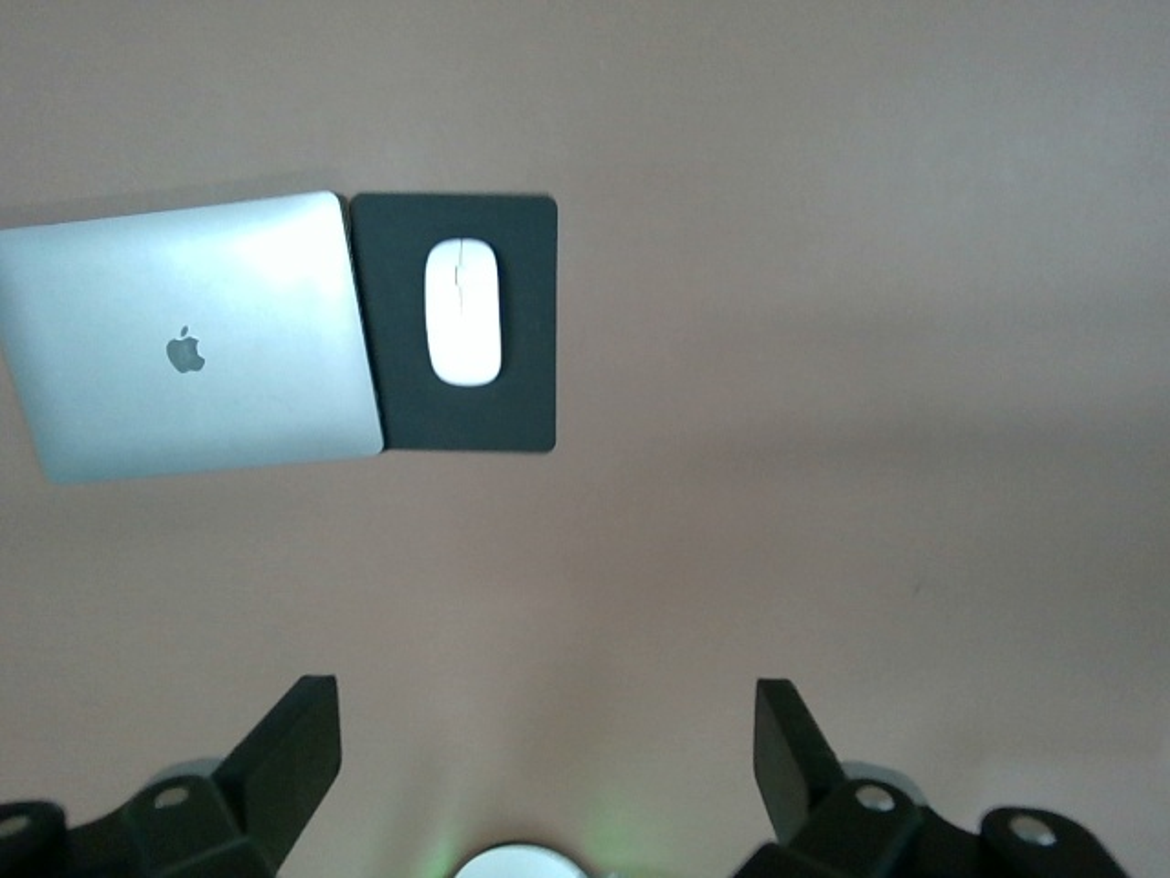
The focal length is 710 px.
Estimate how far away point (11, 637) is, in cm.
65.9
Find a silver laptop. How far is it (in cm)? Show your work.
Pixel: (176, 339)
Edge pixels: (170, 212), (201, 468)
Apparent size = sqrt((201 - 170)**2 + (468 - 212)**2) = 258 px
True size ~ 21.0 cm
Distance = focal length * true size / apparent size = 710 * 21.0 / 258 = 57.8 cm
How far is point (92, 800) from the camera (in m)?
0.703
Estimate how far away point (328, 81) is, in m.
0.536
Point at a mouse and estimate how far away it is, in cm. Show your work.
Pixel: (461, 291)
Edge pixels: (459, 238), (466, 386)
Apparent size = sqrt((466 - 459)**2 + (386 - 238)**2) = 148 px
True size ~ 11.7 cm
Distance = focal length * true size / apparent size = 710 * 11.7 / 148 = 56.1 cm
